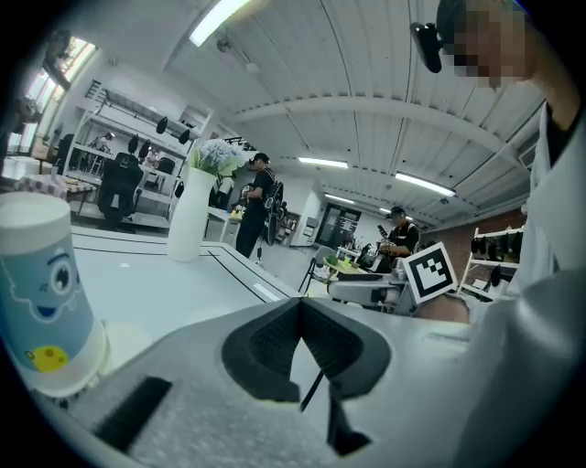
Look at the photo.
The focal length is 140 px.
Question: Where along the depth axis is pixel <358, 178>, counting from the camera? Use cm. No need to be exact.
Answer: Approximately 385 cm.

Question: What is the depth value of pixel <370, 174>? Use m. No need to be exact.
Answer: Approximately 3.29 m.

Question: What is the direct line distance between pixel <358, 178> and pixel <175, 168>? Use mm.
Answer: Approximately 4649 mm.

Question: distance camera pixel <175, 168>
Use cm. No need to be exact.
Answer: Approximately 211 cm.

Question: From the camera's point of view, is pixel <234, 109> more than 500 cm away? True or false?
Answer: False.

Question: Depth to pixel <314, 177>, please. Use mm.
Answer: Approximately 4919 mm.

